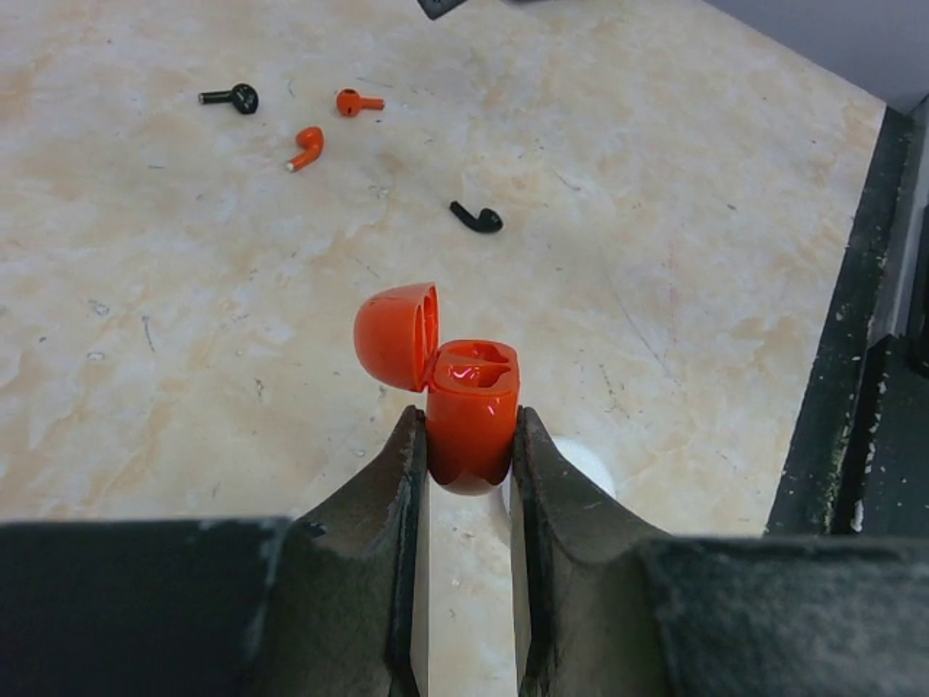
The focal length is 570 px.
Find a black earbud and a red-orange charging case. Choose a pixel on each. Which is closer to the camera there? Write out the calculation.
Black earbud: at (488, 224), depth ≈ 32.3 cm
Red-orange charging case: at (469, 376), depth ≈ 12.5 cm
Depths: 12.5 < 32.3
Closer: red-orange charging case
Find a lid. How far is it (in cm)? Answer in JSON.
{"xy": [398, 320], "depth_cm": 11.8}
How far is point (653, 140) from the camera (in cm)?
41.7
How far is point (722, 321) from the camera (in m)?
0.337
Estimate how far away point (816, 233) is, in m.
0.405
